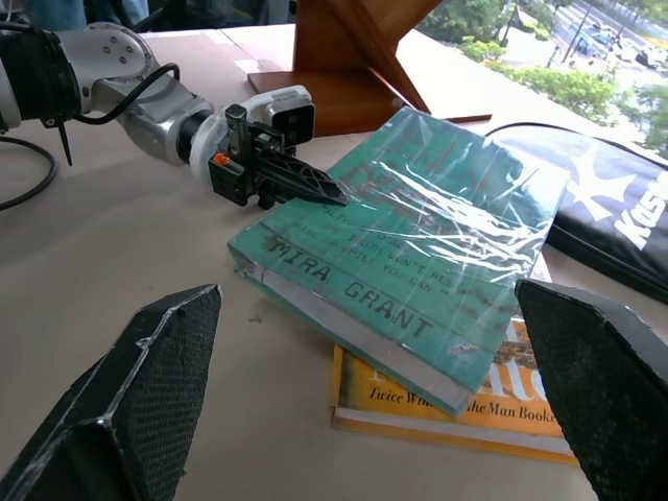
- What's the 3D distance the point at 55,160 to the yellow paperback near 395,405? Report lengths in meters. Format: JSON
- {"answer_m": 0.355}
- What's the 3D distance the point at 278,127 to the point at 174,154? Report lengths in meters. Format: JSON
- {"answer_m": 0.083}
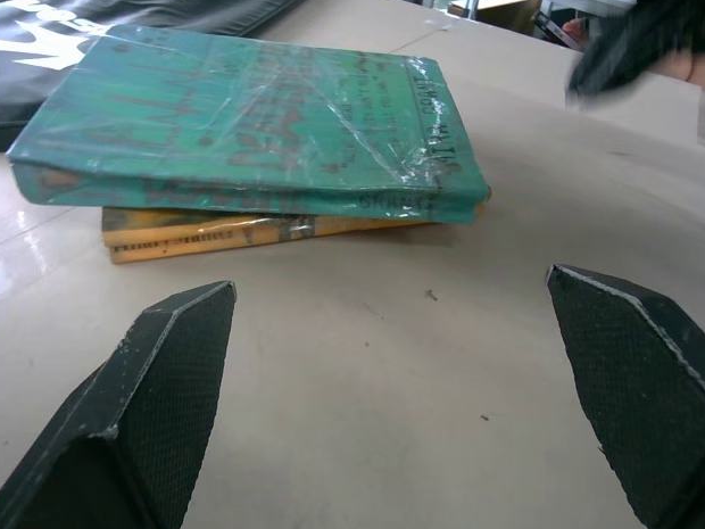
- What's the 3D distance the point at 392,430 to the smaller yellow-orange paperback near 204,232? Report lengths in meters. Format: JSON
- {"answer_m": 0.133}
- What's the 3D distance the point at 155,134 to the point at 13,68? Report lengths in meters. Format: JSON
- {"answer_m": 0.181}
